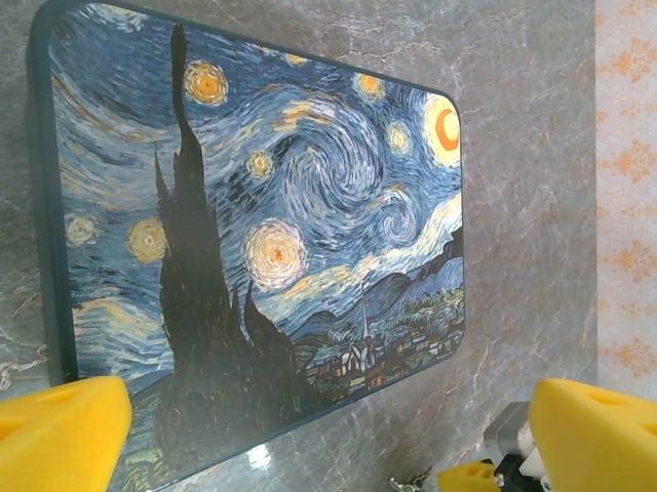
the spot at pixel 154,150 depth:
10.6 cm
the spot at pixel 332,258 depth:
14.8 cm
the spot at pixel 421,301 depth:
18.2 cm
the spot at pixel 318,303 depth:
14.4 cm
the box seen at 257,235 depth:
12.7 cm
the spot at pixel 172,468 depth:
11.2 cm
